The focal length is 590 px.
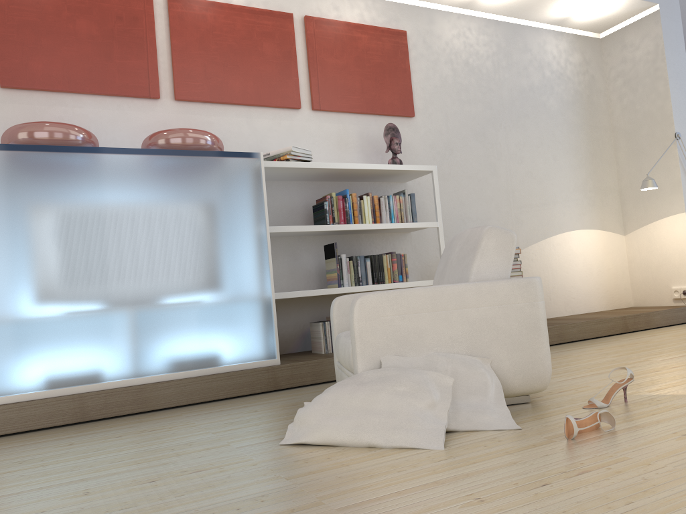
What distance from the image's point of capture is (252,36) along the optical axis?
467cm

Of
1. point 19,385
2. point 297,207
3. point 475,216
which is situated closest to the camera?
point 19,385

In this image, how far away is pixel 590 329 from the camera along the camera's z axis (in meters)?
5.13

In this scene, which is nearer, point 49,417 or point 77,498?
point 77,498

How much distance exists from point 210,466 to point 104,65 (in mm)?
3118

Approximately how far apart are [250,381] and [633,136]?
5009 millimetres

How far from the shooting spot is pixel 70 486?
2.05 m

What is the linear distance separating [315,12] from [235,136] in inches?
53.3

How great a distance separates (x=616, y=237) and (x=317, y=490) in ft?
18.6

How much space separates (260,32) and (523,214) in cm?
302

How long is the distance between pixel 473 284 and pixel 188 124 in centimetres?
271

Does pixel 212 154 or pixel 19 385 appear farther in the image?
pixel 212 154

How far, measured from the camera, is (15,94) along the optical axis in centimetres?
389

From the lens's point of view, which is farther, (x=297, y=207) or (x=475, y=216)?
(x=475, y=216)

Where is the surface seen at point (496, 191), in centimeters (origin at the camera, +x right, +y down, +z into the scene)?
(148, -64, 573)

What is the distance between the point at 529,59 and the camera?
6116 mm

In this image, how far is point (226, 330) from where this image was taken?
3.69 meters

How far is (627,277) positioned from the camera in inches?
255

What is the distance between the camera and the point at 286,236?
4660mm

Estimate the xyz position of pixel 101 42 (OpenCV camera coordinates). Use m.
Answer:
(-1.68, -1.50, 4.14)

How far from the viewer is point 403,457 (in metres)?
2.04

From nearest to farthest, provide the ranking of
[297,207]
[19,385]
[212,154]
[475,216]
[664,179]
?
[19,385]
[212,154]
[297,207]
[475,216]
[664,179]

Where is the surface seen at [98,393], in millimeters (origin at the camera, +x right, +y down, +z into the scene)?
(-1358, 760, 3296)
